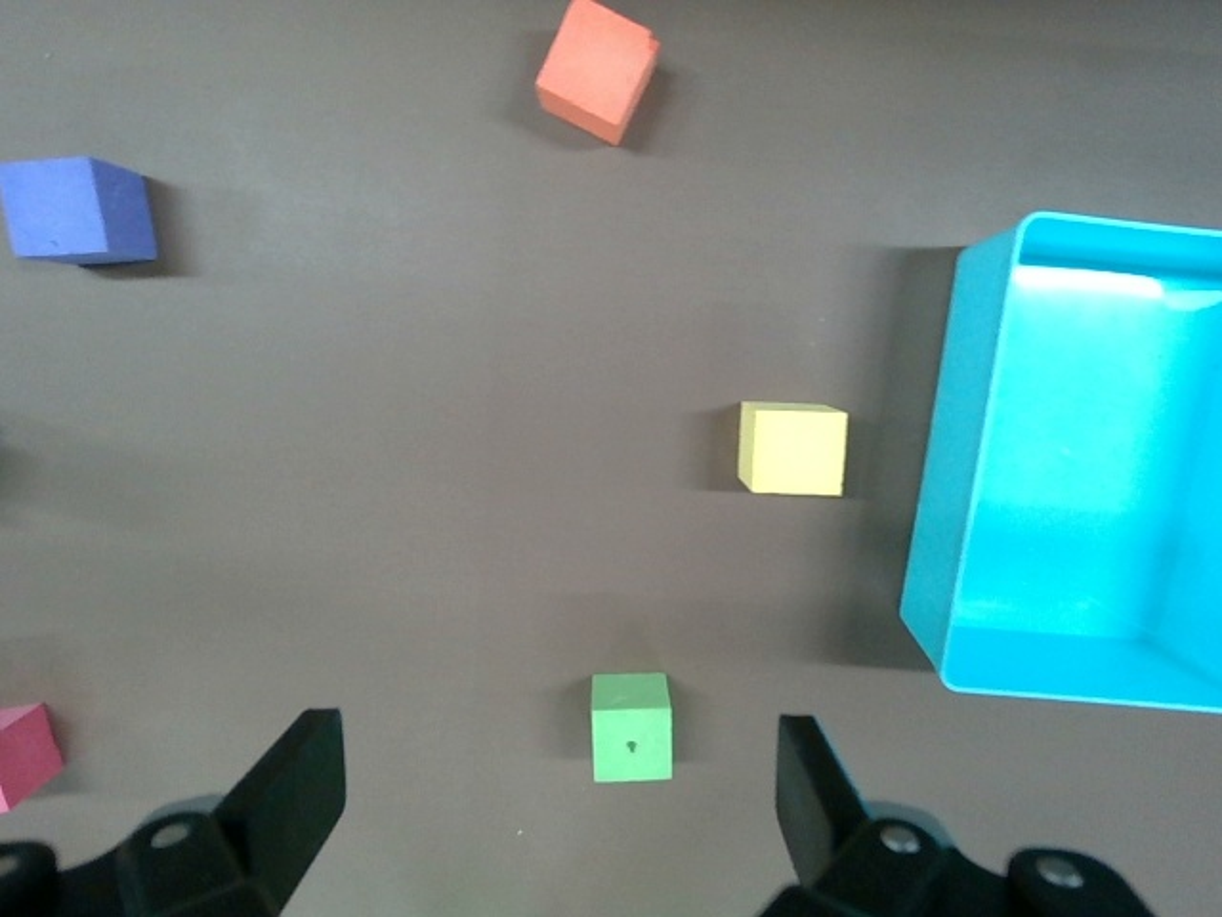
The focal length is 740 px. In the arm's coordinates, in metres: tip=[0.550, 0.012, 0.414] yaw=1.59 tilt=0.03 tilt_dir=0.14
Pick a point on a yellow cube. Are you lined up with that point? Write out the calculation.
Yellow cube: pixel (791, 444)
Spot straight below the gripper: (594, 457)
Error right in the image ≈ 0.139 m
Error up in the image ≈ 0.017 m
Image right, in the arm's axes = (cos(yaw), sin(yaw)) = (cos(1.59), sin(1.59)) = (-0.019, 1.000)
Image up, in the arm's axes = (-sin(yaw), cos(yaw)) = (-1.000, -0.019)
Move = error right × image right + error up × image up = 0.139 × (-0.019, 1.000) + 0.017 × (-1.000, -0.019) = (-0.020, 0.139) m
New position = tip + move = (0.550, 0.012) + (-0.020, 0.139) = (0.530, 0.151) m
Distance to move = √((-0.020)² + 0.139²) = 0.140 m
Lined up (within 0.02 m)? 0.140 ≥ 0.02, so no
